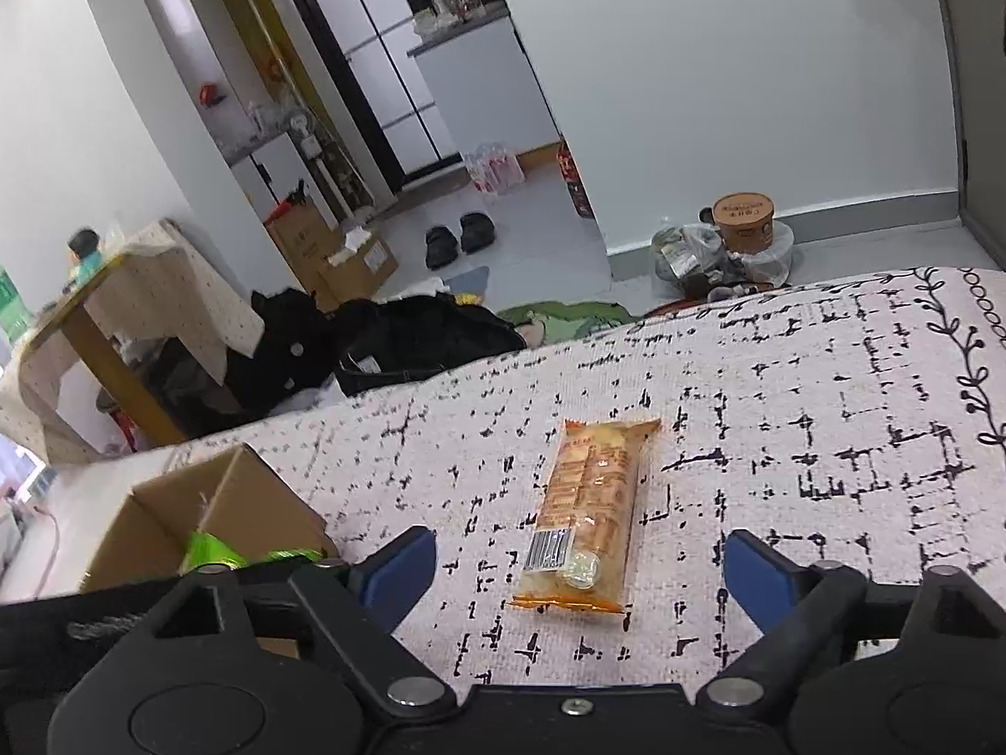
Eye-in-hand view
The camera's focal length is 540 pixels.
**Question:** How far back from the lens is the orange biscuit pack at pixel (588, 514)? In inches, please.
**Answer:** 9

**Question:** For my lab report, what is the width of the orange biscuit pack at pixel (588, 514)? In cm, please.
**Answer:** 4

